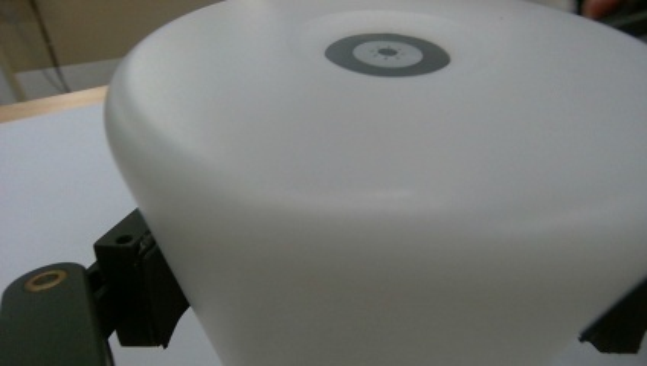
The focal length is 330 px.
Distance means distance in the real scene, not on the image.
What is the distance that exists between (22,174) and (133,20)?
1.372 m

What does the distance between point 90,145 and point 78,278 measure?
0.888 feet

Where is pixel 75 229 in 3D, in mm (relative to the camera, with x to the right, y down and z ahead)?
(-161, 30, 214)

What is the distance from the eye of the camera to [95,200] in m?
0.236

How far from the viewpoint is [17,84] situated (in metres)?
1.267

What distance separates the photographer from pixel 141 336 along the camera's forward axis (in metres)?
0.083

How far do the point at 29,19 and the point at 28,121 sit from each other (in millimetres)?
1226

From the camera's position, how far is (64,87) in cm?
131.6

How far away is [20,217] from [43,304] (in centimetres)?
21.4

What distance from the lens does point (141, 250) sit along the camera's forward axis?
0.252 ft

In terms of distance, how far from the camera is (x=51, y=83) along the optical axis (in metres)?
1.302

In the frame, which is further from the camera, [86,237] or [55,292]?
[86,237]

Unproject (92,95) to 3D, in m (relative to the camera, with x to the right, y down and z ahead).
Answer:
(-0.282, -0.107, 0.401)

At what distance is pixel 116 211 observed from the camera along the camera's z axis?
229mm

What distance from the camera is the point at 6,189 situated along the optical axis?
0.782 feet

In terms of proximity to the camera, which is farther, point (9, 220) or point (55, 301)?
point (9, 220)

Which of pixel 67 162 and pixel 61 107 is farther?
pixel 61 107

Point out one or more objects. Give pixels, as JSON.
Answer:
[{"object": "container", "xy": [382, 189]}]
